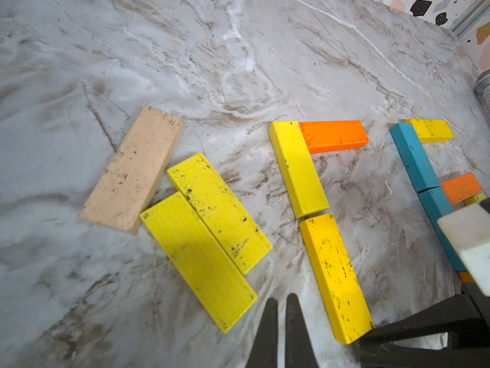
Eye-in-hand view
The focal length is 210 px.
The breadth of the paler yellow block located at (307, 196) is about 3cm.
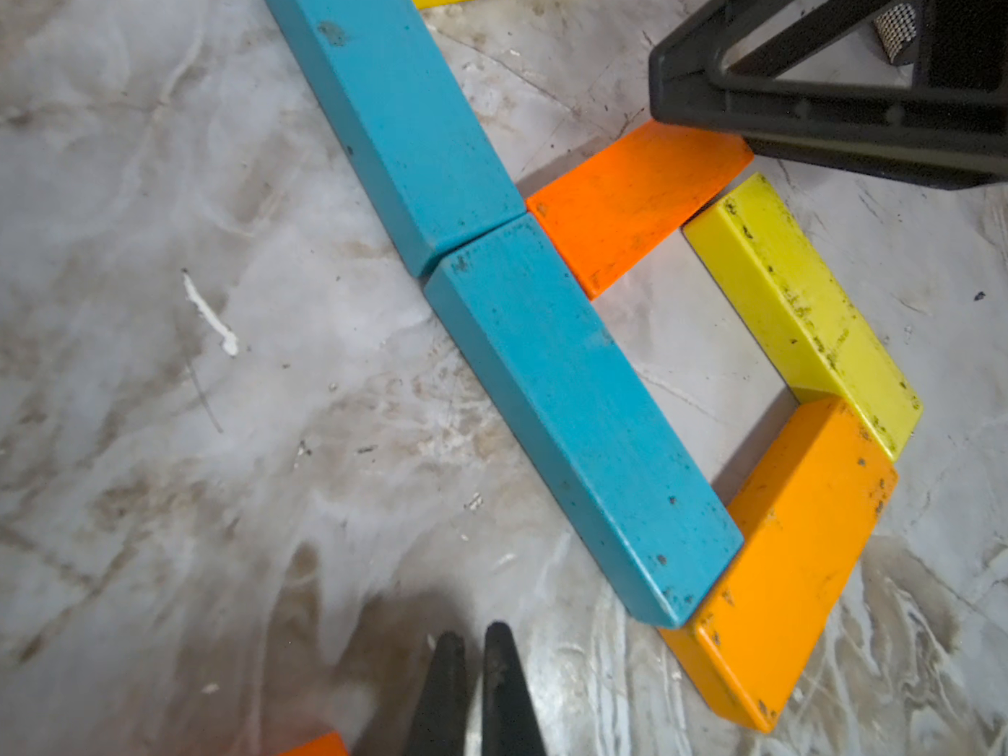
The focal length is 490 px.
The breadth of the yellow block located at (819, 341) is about 3cm.
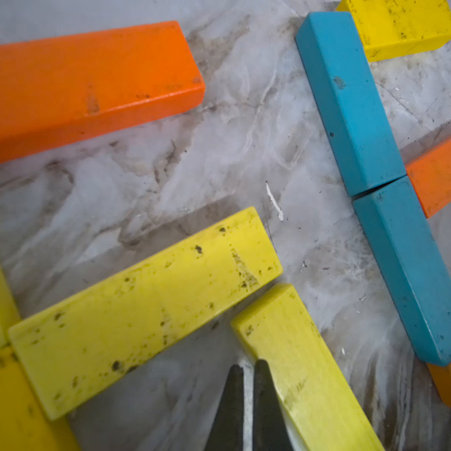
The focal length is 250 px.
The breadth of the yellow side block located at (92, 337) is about 3cm.
